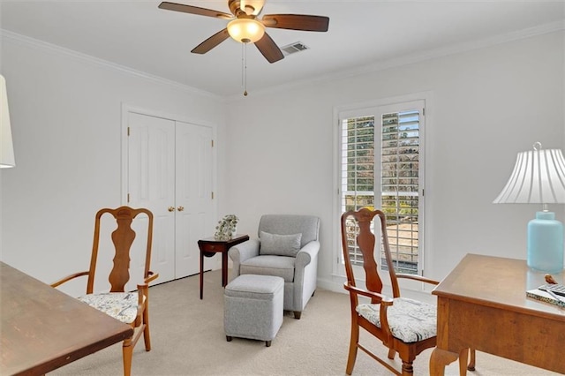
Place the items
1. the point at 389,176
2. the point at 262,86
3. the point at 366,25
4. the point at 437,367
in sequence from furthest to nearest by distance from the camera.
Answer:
the point at 262,86
the point at 389,176
the point at 366,25
the point at 437,367

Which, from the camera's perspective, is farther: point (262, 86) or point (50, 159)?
point (262, 86)

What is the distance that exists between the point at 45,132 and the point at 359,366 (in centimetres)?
338

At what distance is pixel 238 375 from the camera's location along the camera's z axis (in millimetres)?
2012

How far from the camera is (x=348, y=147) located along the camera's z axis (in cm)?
357

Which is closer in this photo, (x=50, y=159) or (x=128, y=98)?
(x=50, y=159)

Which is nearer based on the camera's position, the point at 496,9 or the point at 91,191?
the point at 496,9

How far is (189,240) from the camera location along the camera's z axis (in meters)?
4.27

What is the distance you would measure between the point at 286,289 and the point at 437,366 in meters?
1.70

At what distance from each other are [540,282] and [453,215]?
1.61 m

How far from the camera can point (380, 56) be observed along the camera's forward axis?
3.19 m

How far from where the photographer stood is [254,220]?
174 inches

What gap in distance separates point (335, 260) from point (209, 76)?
8.86ft

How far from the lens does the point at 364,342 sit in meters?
2.46

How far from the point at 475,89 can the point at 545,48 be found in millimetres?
551

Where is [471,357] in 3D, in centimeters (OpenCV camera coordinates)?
(127, 114, 208)

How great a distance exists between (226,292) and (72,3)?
244 cm

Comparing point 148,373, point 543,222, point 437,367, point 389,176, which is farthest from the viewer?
point 389,176

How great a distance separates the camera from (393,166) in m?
3.24

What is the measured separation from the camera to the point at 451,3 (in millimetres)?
2250

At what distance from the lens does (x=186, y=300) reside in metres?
3.34

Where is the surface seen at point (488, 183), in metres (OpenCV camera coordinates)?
(1.86, -0.04, 2.80)

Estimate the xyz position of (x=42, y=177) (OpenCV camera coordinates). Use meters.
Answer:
(-2.26, -0.10, 2.92)
